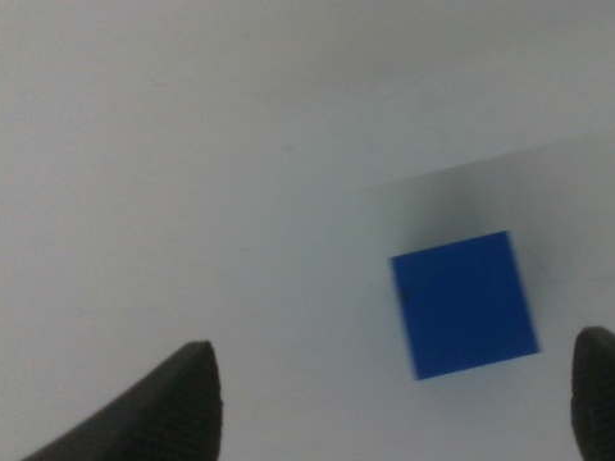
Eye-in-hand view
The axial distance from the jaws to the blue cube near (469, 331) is 9.7cm.
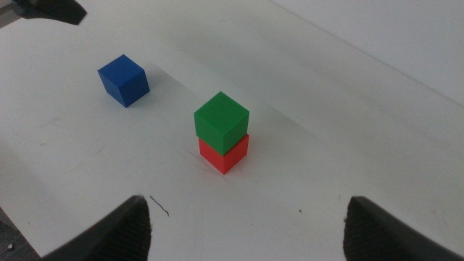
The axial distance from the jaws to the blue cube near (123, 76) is 39.1cm.
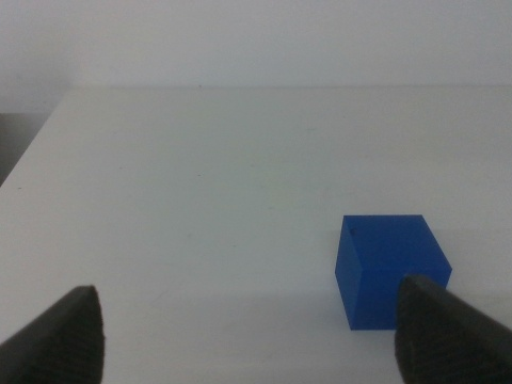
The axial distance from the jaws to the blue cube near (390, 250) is 14.8cm.
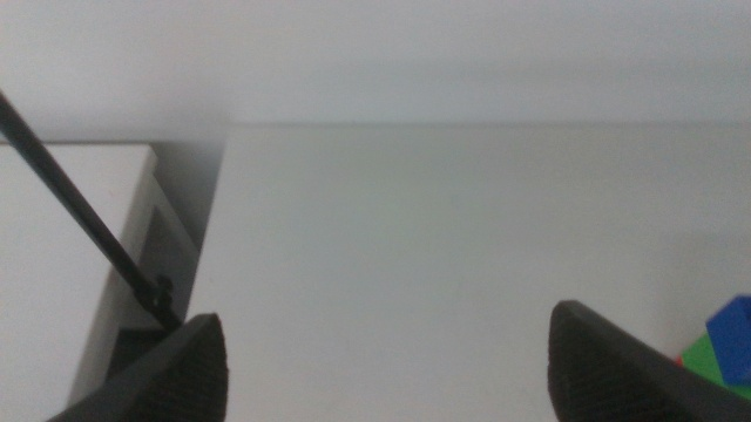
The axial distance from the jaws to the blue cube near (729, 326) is 24.3cm.
